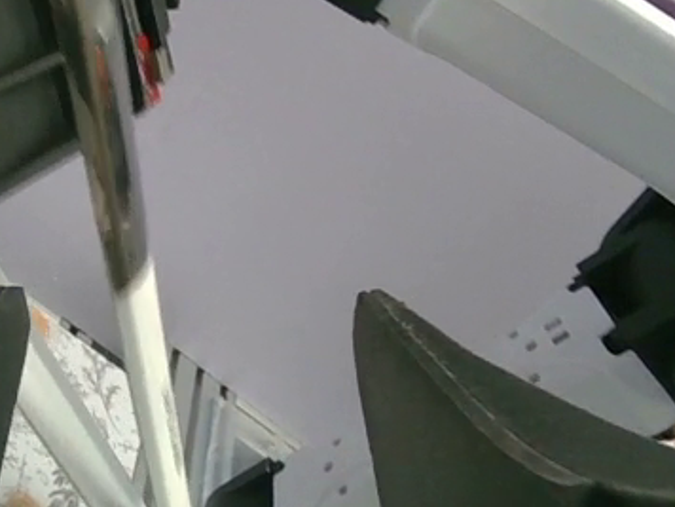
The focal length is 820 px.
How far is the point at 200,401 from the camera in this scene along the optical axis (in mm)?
757

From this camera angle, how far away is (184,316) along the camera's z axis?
75.0cm

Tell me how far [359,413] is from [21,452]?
348 mm

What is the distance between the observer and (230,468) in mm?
722

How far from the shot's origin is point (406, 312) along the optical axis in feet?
0.426

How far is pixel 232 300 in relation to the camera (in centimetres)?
74.5

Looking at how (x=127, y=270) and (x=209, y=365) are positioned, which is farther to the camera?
(x=209, y=365)

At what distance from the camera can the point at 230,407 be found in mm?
792

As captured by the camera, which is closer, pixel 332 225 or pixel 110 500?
pixel 110 500

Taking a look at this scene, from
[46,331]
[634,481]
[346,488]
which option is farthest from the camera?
[46,331]

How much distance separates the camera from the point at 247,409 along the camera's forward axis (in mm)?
799

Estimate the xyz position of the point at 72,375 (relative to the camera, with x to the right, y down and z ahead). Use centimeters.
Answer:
(-21.9, 10.1, 65.4)

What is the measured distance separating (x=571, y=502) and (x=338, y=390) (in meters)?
0.731

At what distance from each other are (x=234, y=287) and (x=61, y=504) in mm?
256

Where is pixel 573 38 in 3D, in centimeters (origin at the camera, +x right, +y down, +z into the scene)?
(8.4, -7.8, 30.8)

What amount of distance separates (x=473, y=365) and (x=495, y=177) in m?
0.610

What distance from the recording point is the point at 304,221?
2.335 ft

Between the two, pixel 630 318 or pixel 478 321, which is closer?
pixel 630 318

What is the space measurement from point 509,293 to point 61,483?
0.413 meters

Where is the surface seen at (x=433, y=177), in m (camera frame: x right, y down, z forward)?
(0.076, -0.064, 0.701)

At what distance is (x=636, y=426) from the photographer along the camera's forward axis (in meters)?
0.391

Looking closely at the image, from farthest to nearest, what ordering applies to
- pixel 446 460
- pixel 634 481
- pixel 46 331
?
pixel 46 331 → pixel 446 460 → pixel 634 481

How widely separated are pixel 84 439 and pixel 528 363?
0.833 ft
